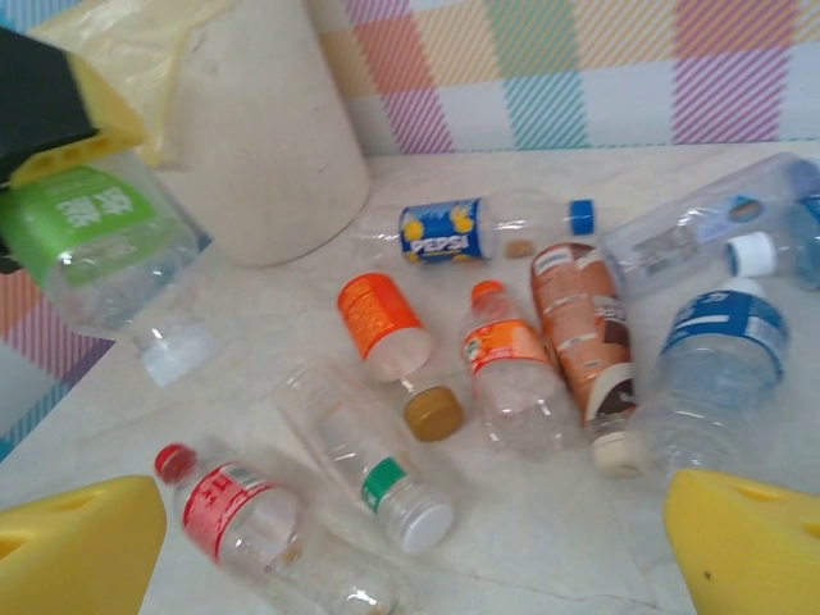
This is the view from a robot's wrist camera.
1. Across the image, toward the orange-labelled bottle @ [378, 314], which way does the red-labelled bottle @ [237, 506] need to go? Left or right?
right
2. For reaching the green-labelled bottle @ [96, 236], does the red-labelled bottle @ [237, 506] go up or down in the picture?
up
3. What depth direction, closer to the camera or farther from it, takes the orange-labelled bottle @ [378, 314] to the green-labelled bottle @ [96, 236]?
closer
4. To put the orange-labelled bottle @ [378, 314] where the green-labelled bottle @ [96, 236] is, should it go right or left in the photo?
left
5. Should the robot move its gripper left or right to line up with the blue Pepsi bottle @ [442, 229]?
right
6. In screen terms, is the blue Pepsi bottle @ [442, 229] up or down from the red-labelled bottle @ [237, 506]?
up
